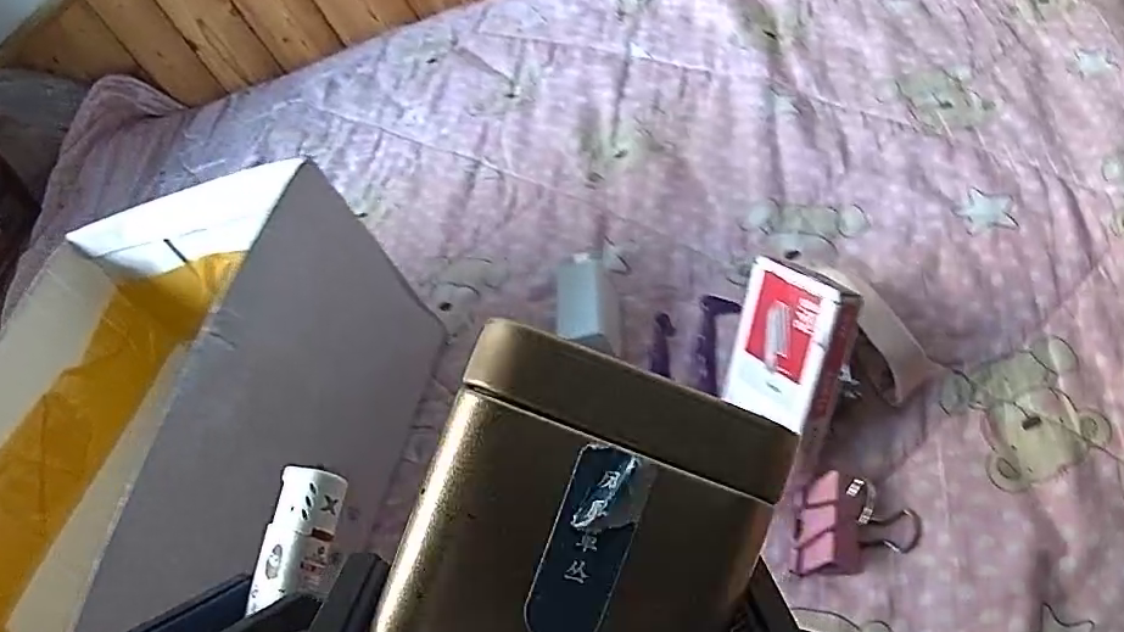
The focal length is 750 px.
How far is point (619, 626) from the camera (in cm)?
9.3
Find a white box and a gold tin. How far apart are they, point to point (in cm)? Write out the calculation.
White box: at (308, 329), depth ≈ 28.2 cm
Gold tin: at (591, 563), depth ≈ 9.4 cm
Gap across the image ≈ 10.8 cm
Depth gap = 28.2 − 9.4 = 18.8 cm
Straight-line distance = √(gap across the image² + depth gap²) = √(10.8² + 18.8²) = 21.7 cm
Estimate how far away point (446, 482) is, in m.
0.096
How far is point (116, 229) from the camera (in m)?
0.356
